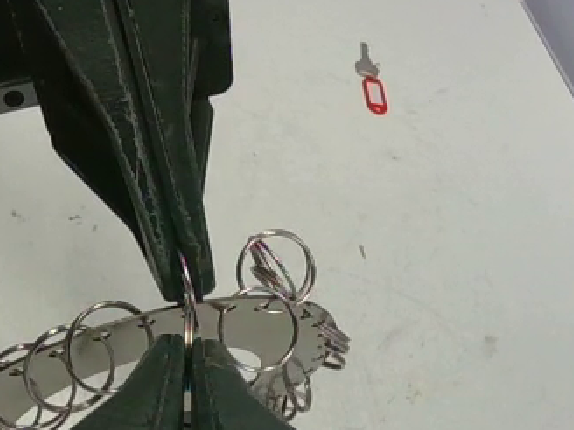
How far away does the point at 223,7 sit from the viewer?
0.674 ft

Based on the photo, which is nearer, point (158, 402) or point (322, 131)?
point (158, 402)

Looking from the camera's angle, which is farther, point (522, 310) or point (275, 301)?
point (522, 310)

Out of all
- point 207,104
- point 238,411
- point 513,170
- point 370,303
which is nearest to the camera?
point 238,411

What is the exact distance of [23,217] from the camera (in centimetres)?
47.8

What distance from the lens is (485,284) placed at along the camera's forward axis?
62.3 cm

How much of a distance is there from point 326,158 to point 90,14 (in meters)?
0.485

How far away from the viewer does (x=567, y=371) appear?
602 mm

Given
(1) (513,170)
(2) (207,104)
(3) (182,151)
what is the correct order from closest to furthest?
(3) (182,151) → (2) (207,104) → (1) (513,170)

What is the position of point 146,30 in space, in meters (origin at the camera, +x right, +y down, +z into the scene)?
(-0.032, -0.042, 0.159)

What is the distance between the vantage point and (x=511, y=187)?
28.04 inches

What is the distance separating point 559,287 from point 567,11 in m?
0.394

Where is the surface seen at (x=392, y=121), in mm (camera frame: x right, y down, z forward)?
(101, -90, 700)

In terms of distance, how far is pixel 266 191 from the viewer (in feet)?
1.914

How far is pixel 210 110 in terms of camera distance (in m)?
0.217

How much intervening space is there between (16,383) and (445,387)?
0.433 metres

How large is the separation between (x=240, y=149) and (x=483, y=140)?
277 millimetres

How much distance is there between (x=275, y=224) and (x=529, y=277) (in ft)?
0.810

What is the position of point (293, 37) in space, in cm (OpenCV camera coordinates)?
(0.4, -17.8, 71.4)

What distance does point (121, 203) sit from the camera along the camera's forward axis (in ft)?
0.603

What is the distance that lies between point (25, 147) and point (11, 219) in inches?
2.63

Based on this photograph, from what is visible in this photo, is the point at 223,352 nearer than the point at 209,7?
Yes

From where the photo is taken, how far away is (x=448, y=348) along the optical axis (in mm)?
565
